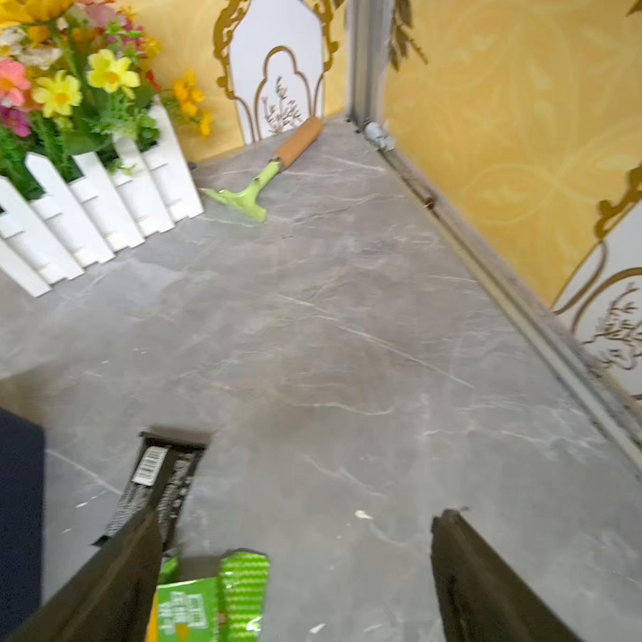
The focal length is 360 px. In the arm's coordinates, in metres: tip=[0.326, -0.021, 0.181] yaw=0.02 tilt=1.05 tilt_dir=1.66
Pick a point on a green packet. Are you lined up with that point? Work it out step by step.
Green packet: at (209, 601)
Spot straight below the gripper: (316, 558)
Error right in the picture ≈ -0.065 m
Error up in the picture ≈ -0.022 m
Picture right, in the arm's axes = (cos(yaw), sin(yaw)) = (cos(0.02), sin(0.02)) = (1.000, 0.020)
Picture up, in the arm's axes = (-sin(yaw), cos(yaw)) = (-0.020, 1.000)
Move = error right * picture right + error up * picture up = -0.065 * (1.000, 0.020) + (-0.022) * (-0.020, 1.000) = (-0.065, -0.023) m
Target = tip + move = (0.326, -0.021) + (-0.065, -0.023) = (0.261, -0.044) m
Length of the move = sqrt((-0.065)^2 + (-0.023)^2) = 0.069 m
Lined up (within 0.02 m)? 0.069 >= 0.02, so no
